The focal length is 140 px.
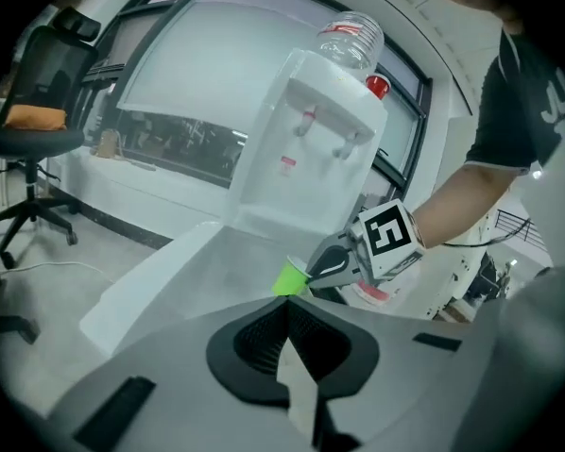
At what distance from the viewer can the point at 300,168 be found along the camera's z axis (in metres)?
0.313

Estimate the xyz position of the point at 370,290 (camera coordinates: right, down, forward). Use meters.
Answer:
(0.463, 0.336, 0.641)

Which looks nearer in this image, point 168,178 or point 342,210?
point 342,210

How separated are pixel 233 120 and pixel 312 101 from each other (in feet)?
2.571

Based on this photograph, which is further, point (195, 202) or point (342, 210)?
point (195, 202)

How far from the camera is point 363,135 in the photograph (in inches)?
11.51

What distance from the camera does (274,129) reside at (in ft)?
0.875

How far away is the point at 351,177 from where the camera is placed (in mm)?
336

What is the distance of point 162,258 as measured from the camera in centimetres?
13.2

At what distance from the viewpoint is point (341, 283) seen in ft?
0.706

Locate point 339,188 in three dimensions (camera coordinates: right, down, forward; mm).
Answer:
(145, -97, 344)

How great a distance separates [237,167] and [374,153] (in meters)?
0.341

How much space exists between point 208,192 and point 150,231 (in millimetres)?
357

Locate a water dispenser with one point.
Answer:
(305, 155)

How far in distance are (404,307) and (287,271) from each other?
1.078 metres

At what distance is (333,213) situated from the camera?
1.180 ft

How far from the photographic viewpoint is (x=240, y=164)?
0.862 feet

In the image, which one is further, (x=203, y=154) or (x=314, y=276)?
(x=203, y=154)
